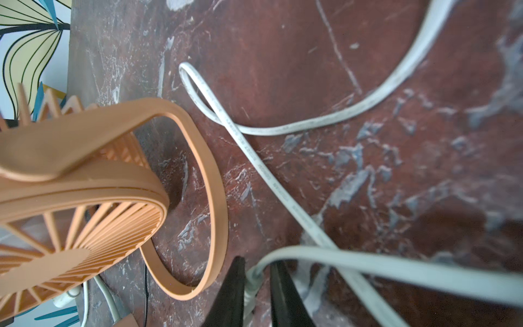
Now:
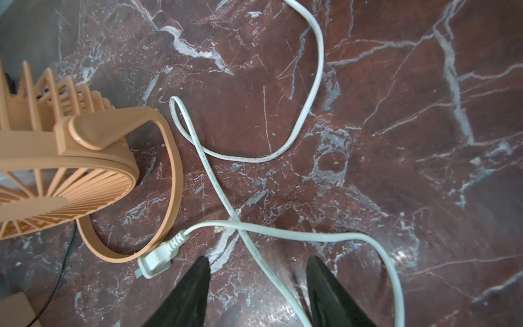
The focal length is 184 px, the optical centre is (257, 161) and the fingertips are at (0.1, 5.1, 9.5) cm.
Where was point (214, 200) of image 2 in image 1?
[271, 206]
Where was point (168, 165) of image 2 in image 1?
[199, 169]
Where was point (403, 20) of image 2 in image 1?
out of view
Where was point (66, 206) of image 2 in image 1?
[93, 255]
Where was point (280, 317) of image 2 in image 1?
out of view
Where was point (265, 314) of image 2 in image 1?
out of view
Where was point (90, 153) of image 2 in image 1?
[39, 188]
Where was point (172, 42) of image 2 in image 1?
[165, 4]
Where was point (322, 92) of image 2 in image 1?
out of view
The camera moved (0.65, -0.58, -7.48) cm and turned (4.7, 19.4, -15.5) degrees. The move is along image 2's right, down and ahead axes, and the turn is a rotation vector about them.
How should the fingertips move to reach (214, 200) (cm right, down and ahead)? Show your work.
In image 1: (271, 206)
Lens distortion: small
With the camera's turn undone = (271, 206) rotated by (-4.7, -19.4, 15.5) degrees = (192, 218)
Parallax in x = 192 - 214 = -22 px
Pixels from centre = 192 - 257 = -65 px
Depth = (focal length * move right - pixels from centre * move ahead) / parallax = (184 * 0.65 - (-65) * (-7.48)) / (-22) = (119.6 - 486.2) / (-22) = -366.6 / (-22) = 16.7 cm
Right of the camera: about -3.8 cm
Down from the camera: about 3.3 cm
Offset = (right, down, depth) - fingertips = (-3.8, 3.3, 16.7) - (0.1, 5.1, 9.5) = (-3.9, -1.8, 7.2) cm
Between the fingers? no
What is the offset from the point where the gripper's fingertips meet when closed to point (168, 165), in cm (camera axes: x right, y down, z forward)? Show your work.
In image 1: (199, 169)
Lens distortion: small
With the camera's turn undone = (199, 169) rotated by (-4.7, -19.4, 15.5) degrees = (117, 159)
Parallax in x = 117 - 168 = -51 px
Pixels from centre = 117 - 257 = -140 px
Depth = (focal length * move right - pixels from centre * move ahead) / parallax = (184 * 0.65 - (-140) * (-7.48)) / (-51) = (119.6 - 1047.2) / (-51) = -927.6 / (-51) = 18.2 cm
Right of the camera = (x - centre x) * depth / focal length = (168 - 257) * 18.2 / 184 = -8.8 cm
Down from the camera = (y - centre y) * depth / focal length = (165 - 161) * 18.2 / 184 = 0.4 cm
Offset = (right, down, depth) - fingertips = (-8.8, 0.4, 18.2) - (0.1, 5.1, 9.5) = (-8.9, -4.7, 8.7) cm
Between the fingers? no
